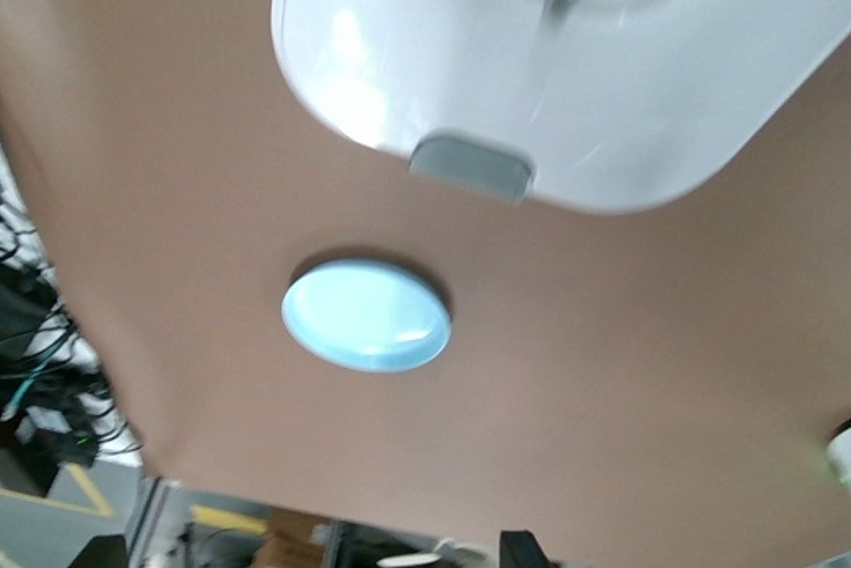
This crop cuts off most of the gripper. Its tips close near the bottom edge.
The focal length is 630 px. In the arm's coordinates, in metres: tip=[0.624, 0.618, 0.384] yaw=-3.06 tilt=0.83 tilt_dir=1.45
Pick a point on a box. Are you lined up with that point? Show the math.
Box: at (549, 69)
Where the gripper would land if it went straight down: (427, 69)
Offset right in the picture ≈ 0.055 m
Offset up in the picture ≈ 0.007 m
Picture right, in the arm's axes = (cos(yaw), sin(yaw)) = (cos(-3.06), sin(-3.06)) = (-0.997, -0.082)
Picture up, in the arm's axes = (-sin(yaw), cos(yaw)) = (0.082, -0.997)
Move = offset right × picture right + offset up × picture up = 0.055 × (-0.997, -0.082) + 0.007 × (0.082, -0.997) = (-0.054, -0.011) m
Target = tip + move = (0.624, 0.618) + (-0.054, -0.011) = (0.570, 0.607) m
Length of the move = √((-0.054)² + (-0.011)²) = 0.055 m
Lined up (within 0.02 m)? 0.055 ≥ 0.02, so no
